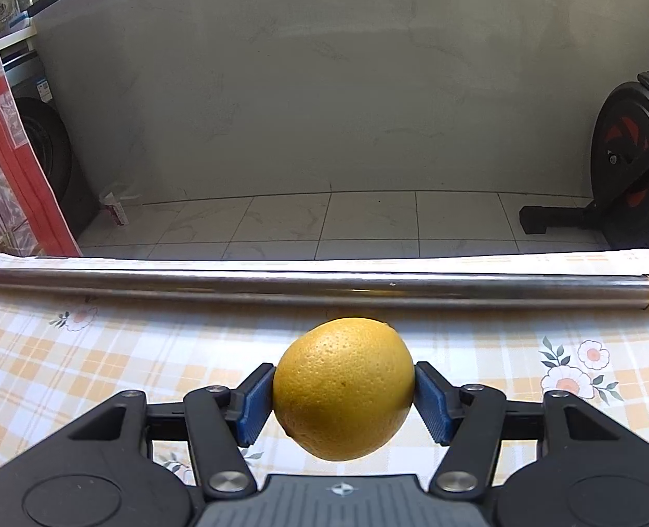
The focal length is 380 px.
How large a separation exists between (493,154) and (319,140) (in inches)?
23.01

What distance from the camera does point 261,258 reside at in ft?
3.812

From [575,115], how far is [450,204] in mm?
541

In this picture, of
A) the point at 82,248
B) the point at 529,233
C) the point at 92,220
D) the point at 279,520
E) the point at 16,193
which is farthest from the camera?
the point at 92,220

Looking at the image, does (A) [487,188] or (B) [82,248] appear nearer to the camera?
(A) [487,188]

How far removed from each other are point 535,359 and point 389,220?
3.305ft

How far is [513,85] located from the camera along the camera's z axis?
1.003 metres

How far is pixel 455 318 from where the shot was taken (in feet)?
0.893

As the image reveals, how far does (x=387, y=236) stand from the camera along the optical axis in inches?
45.61

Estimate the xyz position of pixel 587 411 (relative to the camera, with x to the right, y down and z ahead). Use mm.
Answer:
(61, 34, 70)

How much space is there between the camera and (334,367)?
4.52 inches

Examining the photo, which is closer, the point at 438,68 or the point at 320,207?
the point at 438,68

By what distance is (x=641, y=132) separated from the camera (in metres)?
0.684

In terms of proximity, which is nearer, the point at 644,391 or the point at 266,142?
the point at 644,391

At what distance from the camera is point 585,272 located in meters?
0.278

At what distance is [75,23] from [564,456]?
1.676 metres

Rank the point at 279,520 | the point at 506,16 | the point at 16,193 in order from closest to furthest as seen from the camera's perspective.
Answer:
the point at 279,520 → the point at 16,193 → the point at 506,16

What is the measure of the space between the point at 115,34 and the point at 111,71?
0.492 ft

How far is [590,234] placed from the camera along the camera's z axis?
1025mm

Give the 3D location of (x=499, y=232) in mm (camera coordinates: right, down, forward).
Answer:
(533, -98, 1099)

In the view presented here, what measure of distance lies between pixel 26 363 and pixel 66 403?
0.091 metres

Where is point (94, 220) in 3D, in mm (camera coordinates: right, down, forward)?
(-1028, -195, 1508)

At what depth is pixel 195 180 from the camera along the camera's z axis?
56.38 inches
